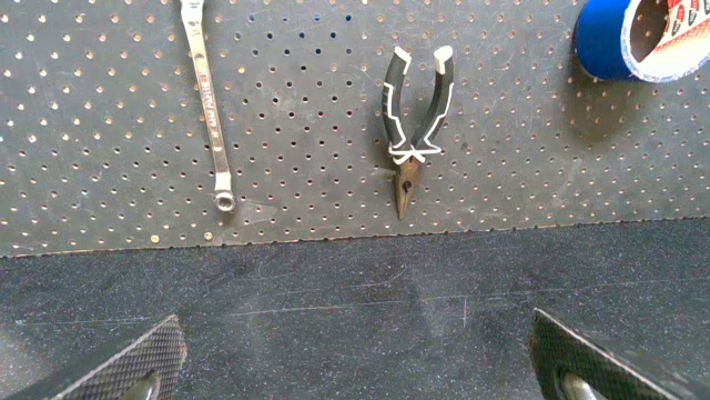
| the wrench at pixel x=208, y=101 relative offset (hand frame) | Left 13 cm / up 1 cm / forward 22 cm |
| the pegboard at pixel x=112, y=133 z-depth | 31 cm |
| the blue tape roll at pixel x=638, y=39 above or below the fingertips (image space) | Above |
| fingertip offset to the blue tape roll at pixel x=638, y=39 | Right 24 cm / up 6 cm / forward 29 cm |
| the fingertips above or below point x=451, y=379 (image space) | Above |
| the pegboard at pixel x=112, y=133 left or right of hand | Left |
